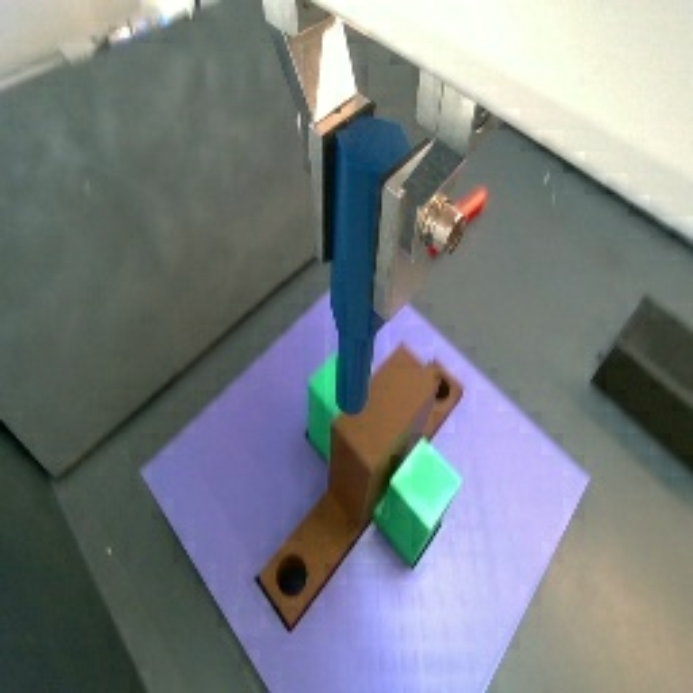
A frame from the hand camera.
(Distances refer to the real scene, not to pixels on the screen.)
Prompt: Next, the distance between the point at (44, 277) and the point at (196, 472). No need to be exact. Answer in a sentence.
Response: The distance is about 171 mm.

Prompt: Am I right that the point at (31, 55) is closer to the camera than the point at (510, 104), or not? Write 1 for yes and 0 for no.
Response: 0

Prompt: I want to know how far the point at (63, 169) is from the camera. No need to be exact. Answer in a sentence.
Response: The camera is 330 mm from the point at (63, 169).

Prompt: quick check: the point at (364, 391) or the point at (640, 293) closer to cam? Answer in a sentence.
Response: The point at (364, 391) is the nearer one.

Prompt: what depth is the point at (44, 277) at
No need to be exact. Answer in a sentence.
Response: Its depth is about 328 mm.

